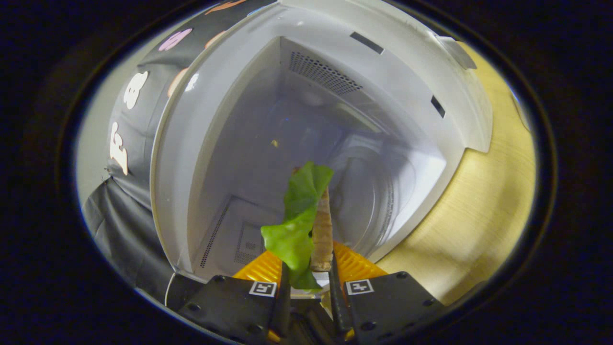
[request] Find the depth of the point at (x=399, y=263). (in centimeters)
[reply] ~13.2 cm
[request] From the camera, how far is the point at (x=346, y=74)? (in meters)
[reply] ~0.082 m
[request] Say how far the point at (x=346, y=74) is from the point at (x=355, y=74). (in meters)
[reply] ~0.009 m
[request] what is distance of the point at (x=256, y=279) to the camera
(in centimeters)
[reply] ~7.1 cm
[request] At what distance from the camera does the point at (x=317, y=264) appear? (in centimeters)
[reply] ~9.1 cm
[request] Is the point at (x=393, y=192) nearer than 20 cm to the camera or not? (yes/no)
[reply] Yes
